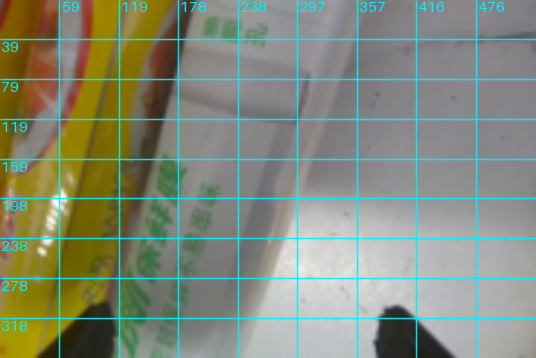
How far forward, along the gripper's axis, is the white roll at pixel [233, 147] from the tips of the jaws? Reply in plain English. The forward offset of the white roll at pixel [233, 147] from the gripper's fingertips along the gripper's axis is 1.6 cm.
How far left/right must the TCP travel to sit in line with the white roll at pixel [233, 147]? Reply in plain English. The off-center distance of the white roll at pixel [233, 147] from the gripper centerline is 0.5 cm left.
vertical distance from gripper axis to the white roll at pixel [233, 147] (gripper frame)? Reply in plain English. Viewed through the wrist-mounted camera, the white roll at pixel [233, 147] is displaced vertically from the gripper's boresight by 4.4 cm up.
